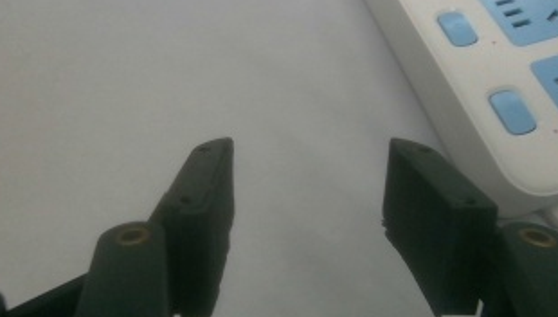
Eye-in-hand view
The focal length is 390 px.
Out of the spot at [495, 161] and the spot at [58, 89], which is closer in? The spot at [495, 161].
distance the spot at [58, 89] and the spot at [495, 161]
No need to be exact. Around 19cm.
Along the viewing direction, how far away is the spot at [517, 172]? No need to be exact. Around 13cm.
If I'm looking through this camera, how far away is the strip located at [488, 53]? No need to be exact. Around 15cm.
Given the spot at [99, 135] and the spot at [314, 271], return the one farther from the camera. The spot at [99, 135].
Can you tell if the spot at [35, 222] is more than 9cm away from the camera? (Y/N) Y.
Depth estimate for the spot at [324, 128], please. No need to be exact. Around 18cm.
